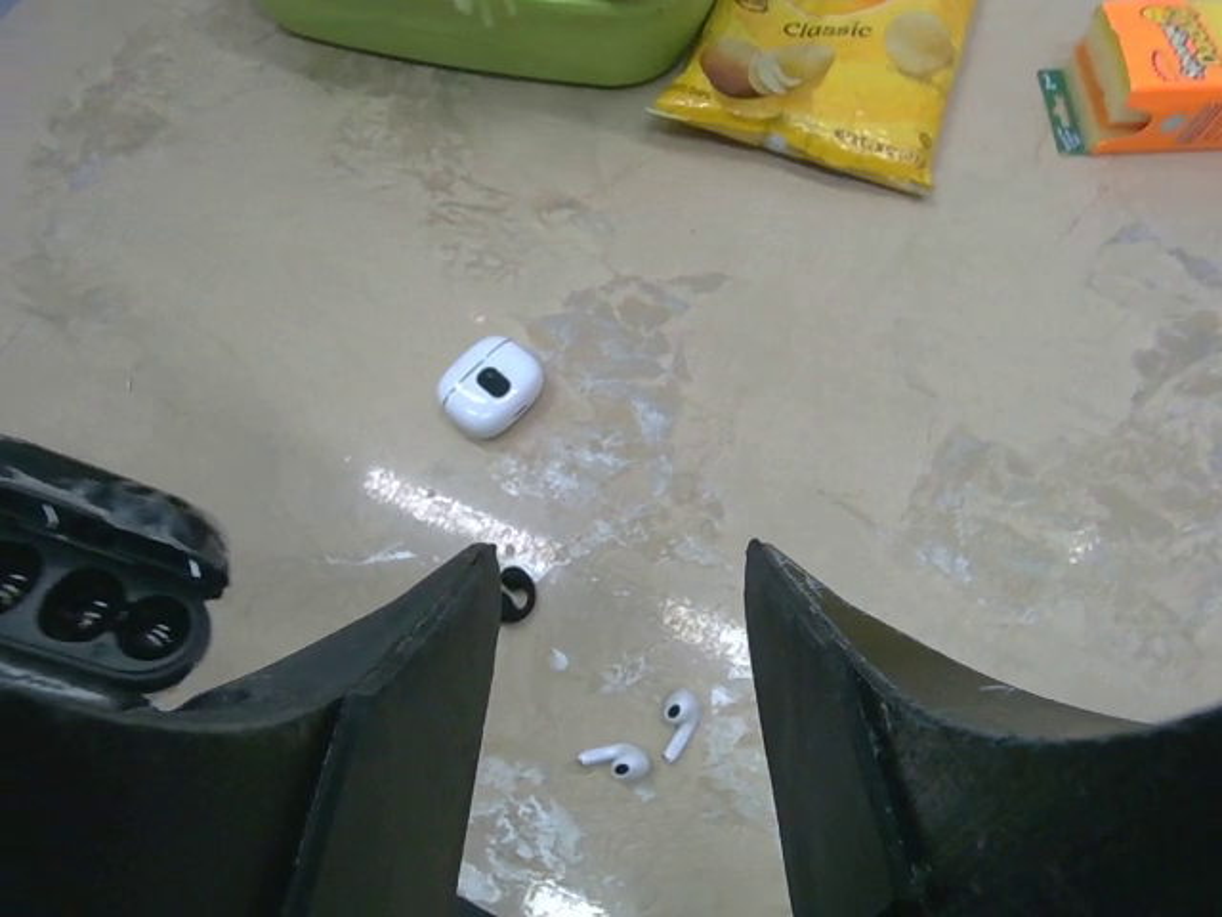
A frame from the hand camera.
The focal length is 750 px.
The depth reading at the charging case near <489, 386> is 0.38 metres.
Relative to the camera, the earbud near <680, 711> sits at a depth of 0.33 metres.
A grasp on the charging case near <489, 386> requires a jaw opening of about 0.05 metres.
